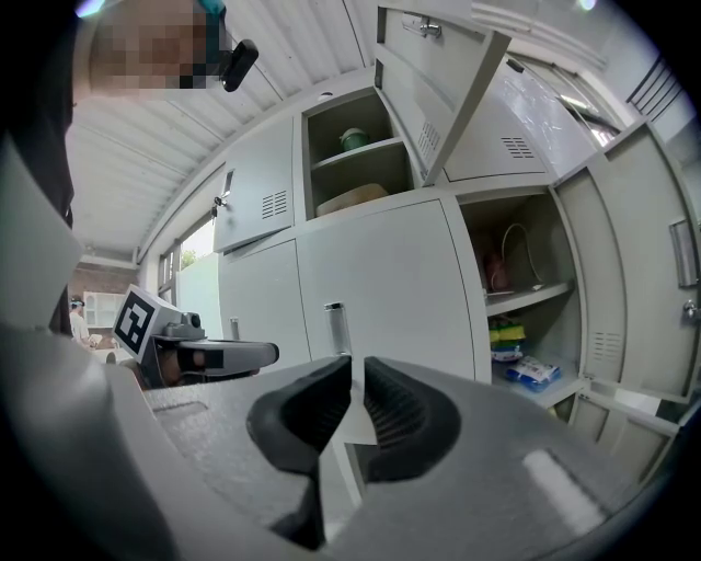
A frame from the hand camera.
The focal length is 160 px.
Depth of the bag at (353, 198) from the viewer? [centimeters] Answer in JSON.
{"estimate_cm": 30.8}
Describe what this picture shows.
A fisheye view past a dark gripper shows a wall of light grey cabinets, some open with items on their shelves, in a room with a ribbed ceiling.
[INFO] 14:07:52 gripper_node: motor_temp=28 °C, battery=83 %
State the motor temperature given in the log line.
The motor temperature is 28 °C.
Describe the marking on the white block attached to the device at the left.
A black-and-white square fiducial marker
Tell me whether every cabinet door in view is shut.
No, some of the cabinet doors are open.
